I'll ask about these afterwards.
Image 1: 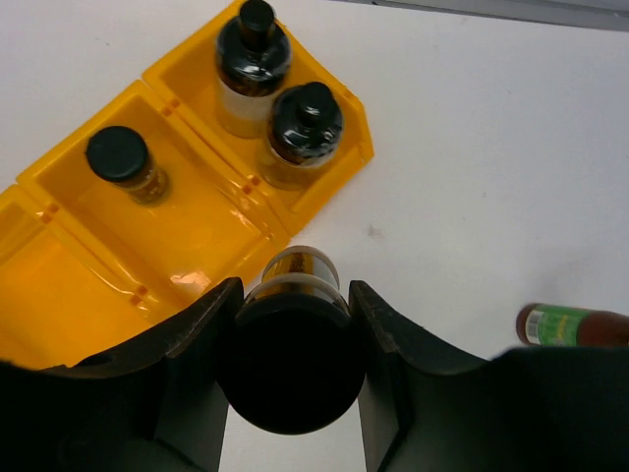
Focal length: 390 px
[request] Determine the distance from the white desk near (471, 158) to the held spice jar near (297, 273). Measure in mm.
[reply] 373
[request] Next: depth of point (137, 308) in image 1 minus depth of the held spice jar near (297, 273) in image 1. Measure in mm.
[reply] 156
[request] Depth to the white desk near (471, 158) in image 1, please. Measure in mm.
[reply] 437
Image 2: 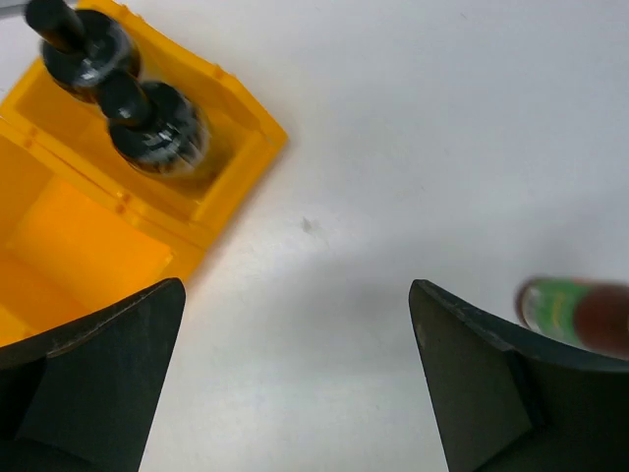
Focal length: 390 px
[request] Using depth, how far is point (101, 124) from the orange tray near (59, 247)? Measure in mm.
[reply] 120
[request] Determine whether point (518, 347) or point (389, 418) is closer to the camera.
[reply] point (518, 347)
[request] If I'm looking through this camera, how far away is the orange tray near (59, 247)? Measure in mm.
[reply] 355
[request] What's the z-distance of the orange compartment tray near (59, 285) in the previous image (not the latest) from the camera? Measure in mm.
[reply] 344
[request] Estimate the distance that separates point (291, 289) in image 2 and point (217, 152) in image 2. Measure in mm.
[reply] 136
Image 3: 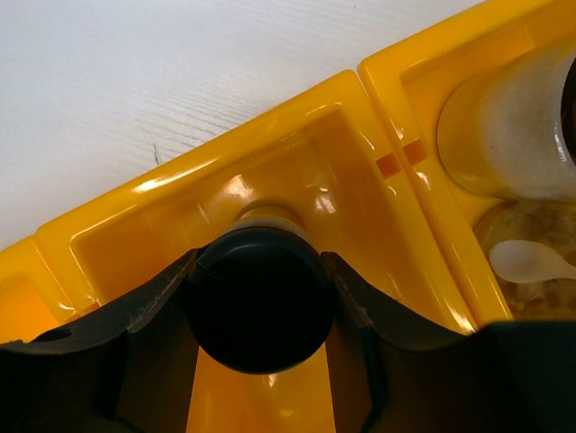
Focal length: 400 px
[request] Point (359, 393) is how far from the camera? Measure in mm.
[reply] 81
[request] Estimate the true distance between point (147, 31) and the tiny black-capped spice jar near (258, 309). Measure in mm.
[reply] 162
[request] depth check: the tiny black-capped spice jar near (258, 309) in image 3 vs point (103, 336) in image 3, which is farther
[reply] tiny black-capped spice jar near (258, 309) in image 3
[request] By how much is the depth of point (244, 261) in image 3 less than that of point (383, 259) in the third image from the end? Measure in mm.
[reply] 304
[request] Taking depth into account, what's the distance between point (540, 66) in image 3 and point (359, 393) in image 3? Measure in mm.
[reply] 120
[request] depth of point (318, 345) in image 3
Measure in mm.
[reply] 108
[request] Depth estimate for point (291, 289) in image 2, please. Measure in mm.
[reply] 348
